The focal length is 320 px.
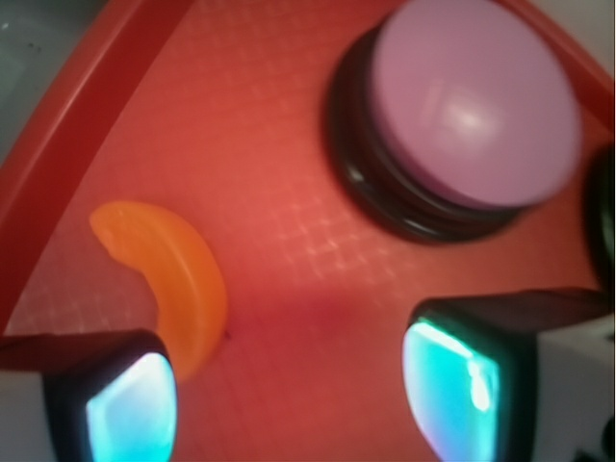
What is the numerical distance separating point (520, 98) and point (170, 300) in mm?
121

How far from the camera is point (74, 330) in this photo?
100 mm

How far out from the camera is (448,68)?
0.290 ft

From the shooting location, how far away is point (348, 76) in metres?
0.103

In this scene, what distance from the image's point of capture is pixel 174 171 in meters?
0.110

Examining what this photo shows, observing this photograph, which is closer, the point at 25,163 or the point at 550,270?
the point at 25,163

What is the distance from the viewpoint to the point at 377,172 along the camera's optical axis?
98 millimetres

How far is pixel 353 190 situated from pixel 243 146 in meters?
0.042

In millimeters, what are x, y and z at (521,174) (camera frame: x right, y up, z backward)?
(66, 18, -88)

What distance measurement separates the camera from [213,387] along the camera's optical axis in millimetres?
103

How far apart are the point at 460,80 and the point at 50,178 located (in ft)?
0.424

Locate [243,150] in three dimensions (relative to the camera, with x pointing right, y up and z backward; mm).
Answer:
(-17, 30, -113)

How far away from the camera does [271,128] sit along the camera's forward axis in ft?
0.378

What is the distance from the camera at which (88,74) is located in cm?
9.7

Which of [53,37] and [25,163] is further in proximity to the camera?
[53,37]

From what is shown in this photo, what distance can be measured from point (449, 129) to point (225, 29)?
0.090m

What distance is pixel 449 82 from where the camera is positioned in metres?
0.088

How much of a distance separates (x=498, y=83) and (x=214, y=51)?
0.319ft

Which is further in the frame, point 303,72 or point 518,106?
point 303,72

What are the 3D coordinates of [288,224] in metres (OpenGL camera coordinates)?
(-0.002, 0.004, -0.112)
